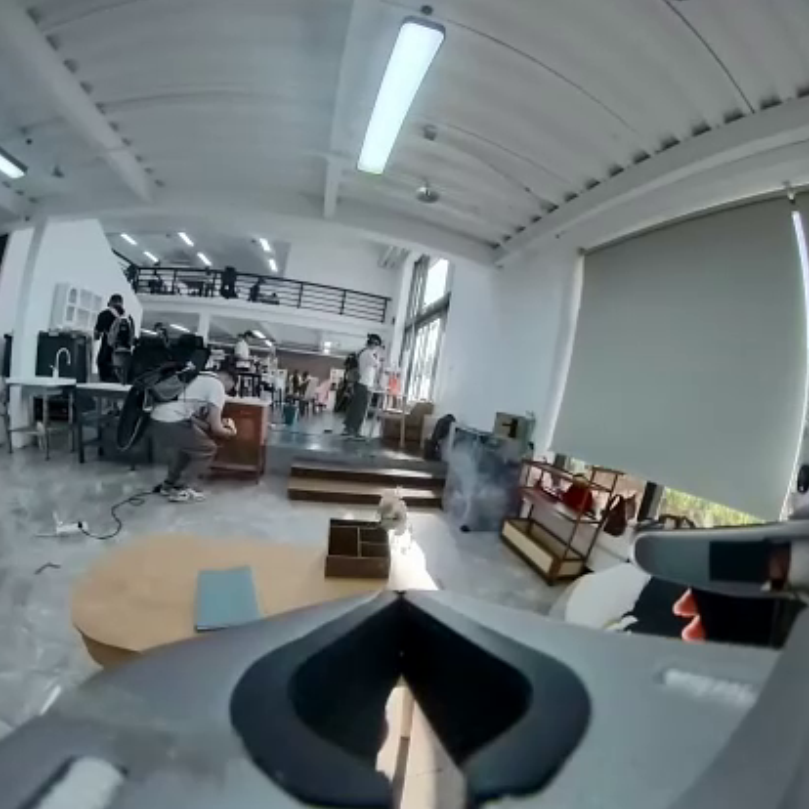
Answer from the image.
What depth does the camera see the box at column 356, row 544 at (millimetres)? 882 millimetres
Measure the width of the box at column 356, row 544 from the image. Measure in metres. 0.187 metres
